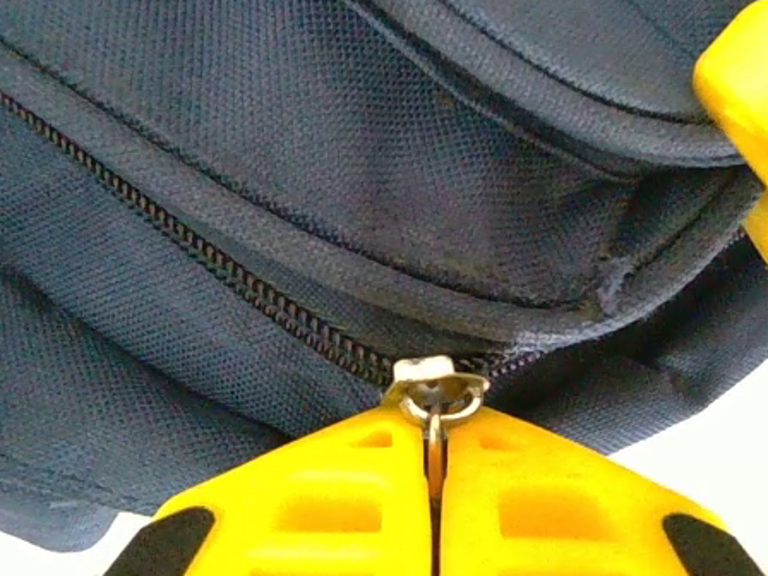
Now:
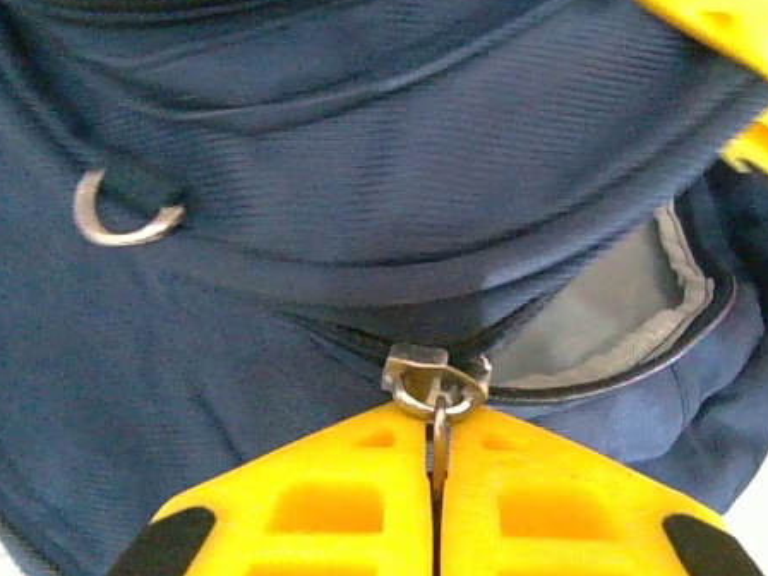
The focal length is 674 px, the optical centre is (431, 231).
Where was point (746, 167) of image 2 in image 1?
moved
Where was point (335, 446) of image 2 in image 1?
on the gripper
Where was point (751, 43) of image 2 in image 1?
moved
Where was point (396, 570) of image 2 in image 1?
on the gripper
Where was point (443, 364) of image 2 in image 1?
moved
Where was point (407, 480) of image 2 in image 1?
on the gripper
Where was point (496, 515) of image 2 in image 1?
on the gripper
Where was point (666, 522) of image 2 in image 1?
on the gripper
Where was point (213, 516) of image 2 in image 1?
on the gripper
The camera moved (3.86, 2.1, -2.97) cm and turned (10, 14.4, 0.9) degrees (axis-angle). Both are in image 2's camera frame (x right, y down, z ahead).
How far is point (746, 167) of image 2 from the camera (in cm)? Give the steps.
Same point in image 1: it moved, so can't triangulate
Depth ≈ 11.0 cm
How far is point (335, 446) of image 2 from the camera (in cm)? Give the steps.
Same point in image 1: it moves with the camera, so can't triangulate
Depth ≈ 7.7 cm
